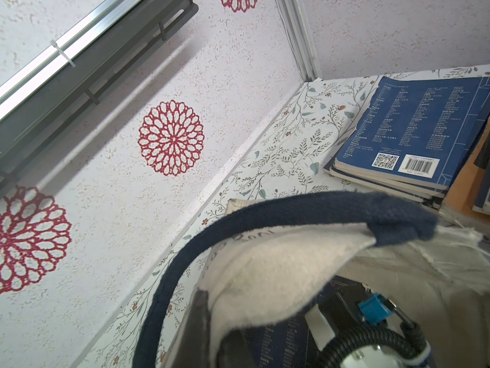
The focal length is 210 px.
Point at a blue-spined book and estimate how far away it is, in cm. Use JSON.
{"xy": [420, 126], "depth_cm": 30.1}
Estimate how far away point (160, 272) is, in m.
0.511
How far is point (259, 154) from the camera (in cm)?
57.4
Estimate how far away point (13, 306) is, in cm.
42.5
